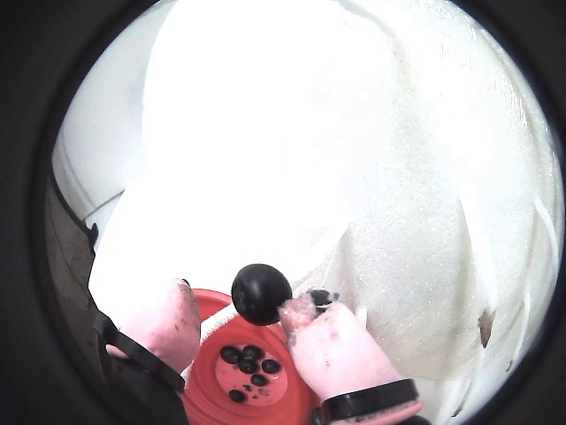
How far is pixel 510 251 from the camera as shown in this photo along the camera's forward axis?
5.42 inches

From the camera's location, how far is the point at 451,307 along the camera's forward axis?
0.139 meters

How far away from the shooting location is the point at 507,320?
136 mm

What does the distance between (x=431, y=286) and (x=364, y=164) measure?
0.064m

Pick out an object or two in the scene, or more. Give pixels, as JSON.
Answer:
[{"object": "red cup", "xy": [207, 355]}]

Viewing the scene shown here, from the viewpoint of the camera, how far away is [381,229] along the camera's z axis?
0.465 ft

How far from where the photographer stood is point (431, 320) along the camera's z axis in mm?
140

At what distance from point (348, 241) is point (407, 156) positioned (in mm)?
48

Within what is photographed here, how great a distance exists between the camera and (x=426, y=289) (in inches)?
5.53

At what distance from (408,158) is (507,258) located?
0.063m

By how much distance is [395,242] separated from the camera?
141 mm

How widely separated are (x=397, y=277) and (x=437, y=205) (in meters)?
0.037

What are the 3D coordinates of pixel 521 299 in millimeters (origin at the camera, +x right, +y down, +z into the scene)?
(117, 30, 136)

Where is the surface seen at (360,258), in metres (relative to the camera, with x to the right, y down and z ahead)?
(0.047, 0.012, 0.142)

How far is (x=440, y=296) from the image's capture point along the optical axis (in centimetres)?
14.0
